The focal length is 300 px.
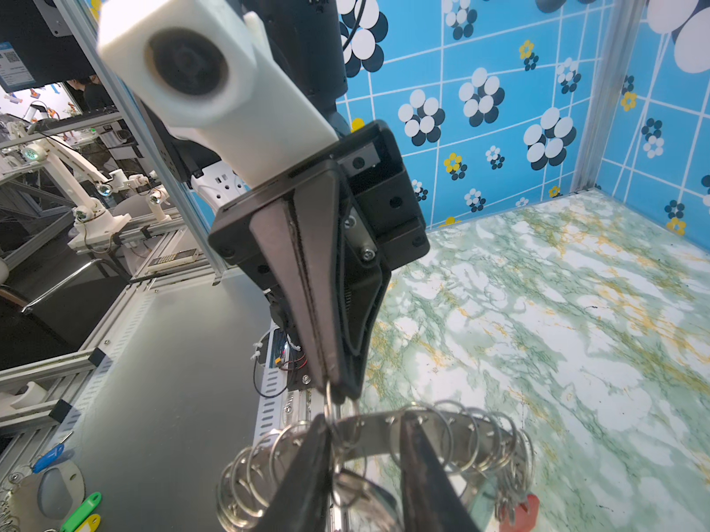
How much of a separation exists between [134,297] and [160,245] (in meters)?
0.270

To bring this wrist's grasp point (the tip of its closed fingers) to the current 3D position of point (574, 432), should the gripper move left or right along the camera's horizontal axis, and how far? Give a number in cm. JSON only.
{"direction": "right", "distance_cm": 27.6}

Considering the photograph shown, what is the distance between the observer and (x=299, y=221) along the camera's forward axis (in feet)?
0.421

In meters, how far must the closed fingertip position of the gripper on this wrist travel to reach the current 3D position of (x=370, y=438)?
0.009

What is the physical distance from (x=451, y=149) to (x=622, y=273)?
1.400 feet

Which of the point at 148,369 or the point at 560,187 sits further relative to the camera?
the point at 560,187

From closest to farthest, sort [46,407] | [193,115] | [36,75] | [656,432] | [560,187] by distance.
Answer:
[193,115] → [656,432] → [46,407] → [36,75] → [560,187]

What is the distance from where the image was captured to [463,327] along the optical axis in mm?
528

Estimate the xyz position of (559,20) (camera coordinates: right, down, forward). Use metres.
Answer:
(0.427, -0.484, 0.596)

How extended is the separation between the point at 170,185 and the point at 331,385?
732 mm

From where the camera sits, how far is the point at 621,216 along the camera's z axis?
25.58 inches

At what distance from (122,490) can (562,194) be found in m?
1.120

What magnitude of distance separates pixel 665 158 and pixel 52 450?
1.243m

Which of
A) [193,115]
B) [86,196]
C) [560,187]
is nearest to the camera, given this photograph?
[193,115]

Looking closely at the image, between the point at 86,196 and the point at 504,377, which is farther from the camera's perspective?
the point at 86,196

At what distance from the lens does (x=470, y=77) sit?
2.106ft

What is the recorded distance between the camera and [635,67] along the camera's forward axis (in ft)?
1.997

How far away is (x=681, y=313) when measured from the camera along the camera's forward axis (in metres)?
0.453

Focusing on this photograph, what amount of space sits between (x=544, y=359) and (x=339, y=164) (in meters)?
0.464

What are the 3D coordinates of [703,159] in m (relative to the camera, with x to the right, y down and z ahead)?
(0.651, -0.187, 0.528)

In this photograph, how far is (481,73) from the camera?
0.639 meters

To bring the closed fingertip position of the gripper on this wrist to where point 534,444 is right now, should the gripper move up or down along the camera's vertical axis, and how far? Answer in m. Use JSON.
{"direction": "down", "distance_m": 0.164}

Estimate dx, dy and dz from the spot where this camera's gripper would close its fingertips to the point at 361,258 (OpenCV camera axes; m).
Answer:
(0.002, -0.052, 0.058)

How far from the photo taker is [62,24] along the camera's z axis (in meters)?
0.622

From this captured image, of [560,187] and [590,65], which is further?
[560,187]

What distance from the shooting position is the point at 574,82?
26.29 inches

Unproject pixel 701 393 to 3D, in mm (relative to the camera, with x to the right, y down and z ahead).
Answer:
(445, 154, 372)
